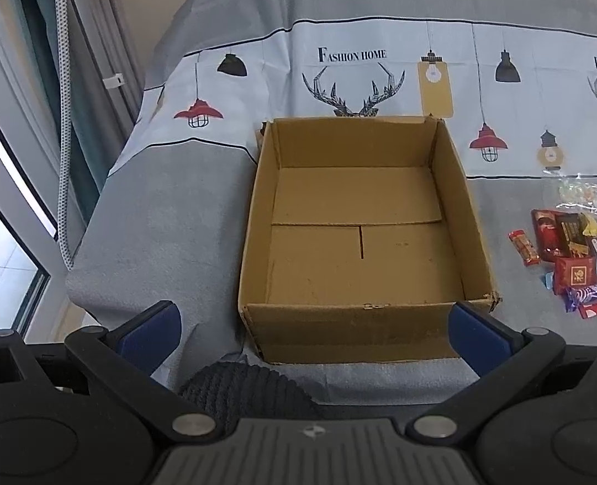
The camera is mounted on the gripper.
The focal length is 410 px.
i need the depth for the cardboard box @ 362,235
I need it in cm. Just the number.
61.9
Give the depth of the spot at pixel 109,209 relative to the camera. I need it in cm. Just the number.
50.7
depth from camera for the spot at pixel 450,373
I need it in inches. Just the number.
19.7
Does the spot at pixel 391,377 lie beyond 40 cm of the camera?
yes
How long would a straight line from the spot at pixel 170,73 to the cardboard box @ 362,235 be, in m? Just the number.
0.530
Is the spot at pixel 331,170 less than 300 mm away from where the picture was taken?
no
